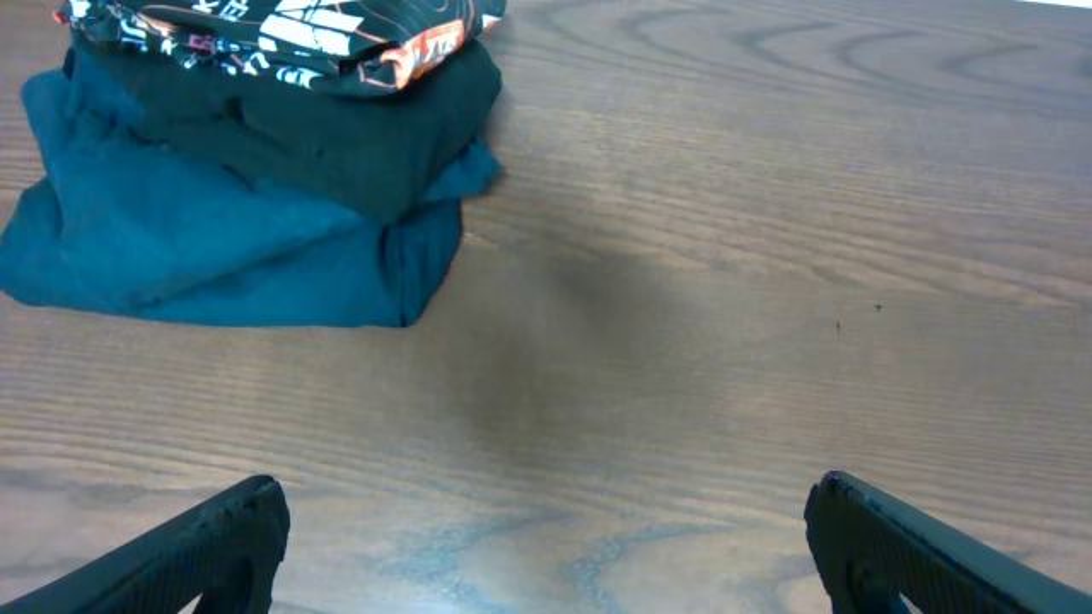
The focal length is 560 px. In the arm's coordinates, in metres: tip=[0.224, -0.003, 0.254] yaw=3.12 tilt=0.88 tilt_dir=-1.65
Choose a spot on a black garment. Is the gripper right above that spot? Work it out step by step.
Black garment: pixel (359, 150)
Going straight down, the gripper lands at: (516, 541)
Error right in the image ≈ -0.099 m
Error up in the image ≈ 0.201 m
Image right, in the arm's axes = (cos(yaw), sin(yaw)) = (cos(3.12), sin(3.12)) = (-1.000, 0.022)
Image up, in the arm's axes = (-sin(yaw), cos(yaw)) = (-0.022, -1.000)
Move = error right × image right + error up × image up = -0.099 × (-1.000, 0.022) + 0.201 × (-0.022, -1.000) = (0.095, -0.203) m
Goal = tip + move = (0.224, -0.003) + (0.095, -0.203) = (0.319, -0.206) m
Length of the move = √(0.095² + (-0.203)²) = 0.224 m
Lined up (within 0.02 m)? 0.224 ≥ 0.02, so no
